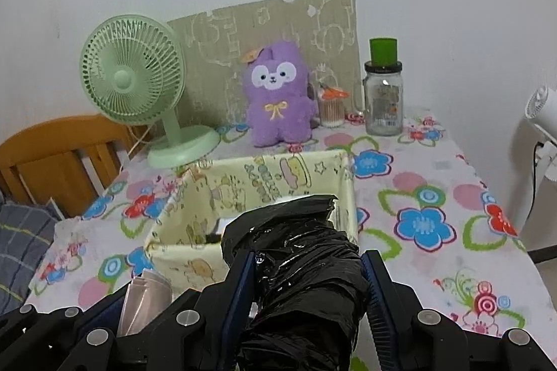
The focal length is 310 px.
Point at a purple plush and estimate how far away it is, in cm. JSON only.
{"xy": [280, 112], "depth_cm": 57.4}
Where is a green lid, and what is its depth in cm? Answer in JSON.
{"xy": [383, 48], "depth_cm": 50.3}
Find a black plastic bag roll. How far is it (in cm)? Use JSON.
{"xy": [311, 291], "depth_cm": 8.7}
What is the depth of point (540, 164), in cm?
58.8
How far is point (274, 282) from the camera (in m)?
0.103
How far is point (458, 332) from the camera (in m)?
0.068
